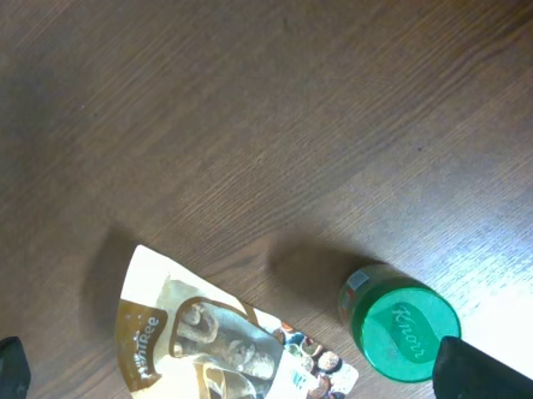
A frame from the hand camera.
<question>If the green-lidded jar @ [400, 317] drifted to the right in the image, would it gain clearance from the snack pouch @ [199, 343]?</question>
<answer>Yes</answer>
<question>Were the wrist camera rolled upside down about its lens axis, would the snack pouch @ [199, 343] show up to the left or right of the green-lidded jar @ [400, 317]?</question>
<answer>Right</answer>
